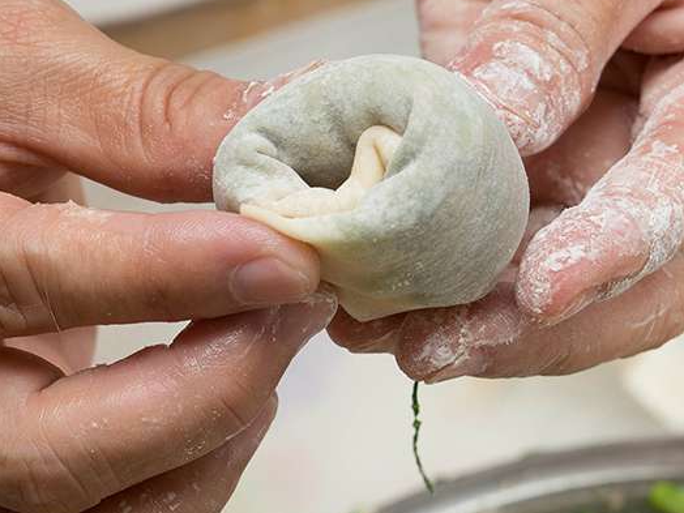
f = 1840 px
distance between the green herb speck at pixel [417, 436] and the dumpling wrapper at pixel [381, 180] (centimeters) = 5.9
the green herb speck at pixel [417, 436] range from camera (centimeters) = 30.6
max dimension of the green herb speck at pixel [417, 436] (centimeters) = 1.8
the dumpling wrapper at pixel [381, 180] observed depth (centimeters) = 26.4
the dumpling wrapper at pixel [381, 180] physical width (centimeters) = 4.3
